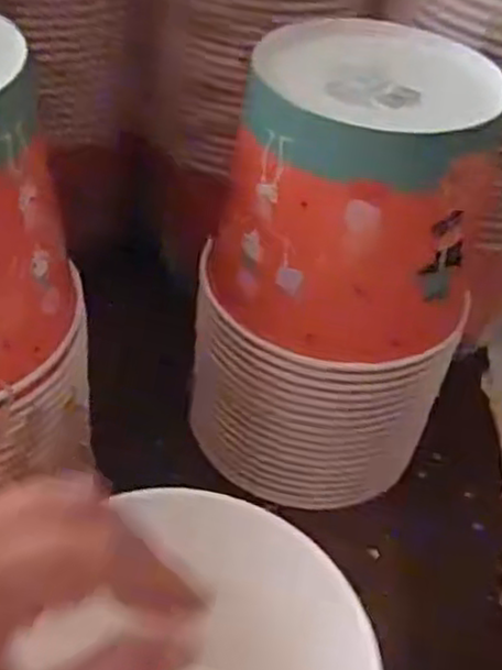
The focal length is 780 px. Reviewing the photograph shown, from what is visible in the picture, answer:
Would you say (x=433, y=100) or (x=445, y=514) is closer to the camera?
(x=433, y=100)

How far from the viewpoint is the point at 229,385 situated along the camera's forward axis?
0.494 meters

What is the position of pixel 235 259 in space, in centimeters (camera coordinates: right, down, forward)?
(-0.9, -4.3, 44.9)

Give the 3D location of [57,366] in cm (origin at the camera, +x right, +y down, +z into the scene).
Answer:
(-9.8, 1.6, 39.1)

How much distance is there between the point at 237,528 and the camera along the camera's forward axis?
1.085 ft

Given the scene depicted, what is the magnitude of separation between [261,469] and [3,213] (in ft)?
0.877

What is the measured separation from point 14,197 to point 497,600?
0.370 meters

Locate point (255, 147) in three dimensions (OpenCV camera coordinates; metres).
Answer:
(0.002, -0.094, 0.397)

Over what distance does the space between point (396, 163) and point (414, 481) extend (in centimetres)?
26.8

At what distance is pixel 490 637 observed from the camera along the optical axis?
18.68 inches

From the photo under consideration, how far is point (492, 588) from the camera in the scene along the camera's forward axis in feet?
1.612

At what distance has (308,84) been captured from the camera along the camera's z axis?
0.409 metres

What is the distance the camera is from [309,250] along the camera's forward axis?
0.400 metres

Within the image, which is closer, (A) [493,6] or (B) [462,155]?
(B) [462,155]

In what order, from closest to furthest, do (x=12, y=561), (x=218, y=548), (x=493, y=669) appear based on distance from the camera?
(x=12, y=561) < (x=218, y=548) < (x=493, y=669)

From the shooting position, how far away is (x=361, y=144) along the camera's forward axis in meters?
0.365

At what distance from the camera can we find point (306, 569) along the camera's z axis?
32.7 cm

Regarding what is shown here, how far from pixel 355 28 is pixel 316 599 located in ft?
0.985

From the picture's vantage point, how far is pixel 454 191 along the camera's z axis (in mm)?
389

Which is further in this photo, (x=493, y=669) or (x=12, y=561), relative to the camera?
(x=493, y=669)

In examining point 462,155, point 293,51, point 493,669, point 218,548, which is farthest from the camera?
point 493,669

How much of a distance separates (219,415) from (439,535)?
170mm

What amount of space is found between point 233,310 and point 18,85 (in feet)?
0.645
